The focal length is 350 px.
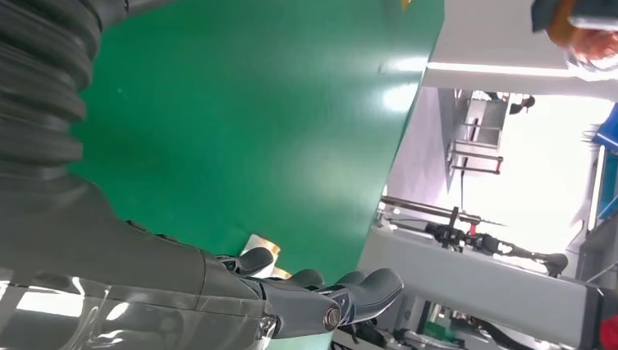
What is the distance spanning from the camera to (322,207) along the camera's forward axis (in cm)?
61.5

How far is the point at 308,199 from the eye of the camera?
566 mm

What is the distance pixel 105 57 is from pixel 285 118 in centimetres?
23.8

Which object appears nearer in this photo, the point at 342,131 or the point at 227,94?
the point at 227,94

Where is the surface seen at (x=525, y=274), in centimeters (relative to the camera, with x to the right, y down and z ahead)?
(87.6, 40.3, 138.0)

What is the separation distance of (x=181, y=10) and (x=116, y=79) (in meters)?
0.086

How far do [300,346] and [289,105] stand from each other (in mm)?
439

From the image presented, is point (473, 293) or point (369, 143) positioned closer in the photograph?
point (369, 143)

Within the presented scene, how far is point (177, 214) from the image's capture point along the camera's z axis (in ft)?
1.132

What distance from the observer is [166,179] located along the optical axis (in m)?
0.325

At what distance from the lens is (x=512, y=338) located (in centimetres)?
144.9

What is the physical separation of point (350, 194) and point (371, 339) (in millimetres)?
2030

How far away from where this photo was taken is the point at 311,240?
602 mm

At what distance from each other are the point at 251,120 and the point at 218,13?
11.7 centimetres

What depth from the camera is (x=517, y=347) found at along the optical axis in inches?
56.84

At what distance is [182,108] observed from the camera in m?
0.326

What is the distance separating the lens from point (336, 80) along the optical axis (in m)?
0.568

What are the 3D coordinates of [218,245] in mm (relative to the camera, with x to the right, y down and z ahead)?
(-102, 80, 403)

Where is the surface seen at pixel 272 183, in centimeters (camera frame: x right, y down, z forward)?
(-4.8, 1.2, 47.4)

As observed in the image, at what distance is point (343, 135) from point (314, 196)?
127 millimetres

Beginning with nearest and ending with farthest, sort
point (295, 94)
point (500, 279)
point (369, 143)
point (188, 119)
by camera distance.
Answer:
1. point (188, 119)
2. point (295, 94)
3. point (369, 143)
4. point (500, 279)

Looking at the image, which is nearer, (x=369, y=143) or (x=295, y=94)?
(x=295, y=94)

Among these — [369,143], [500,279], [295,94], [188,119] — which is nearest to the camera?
[188,119]
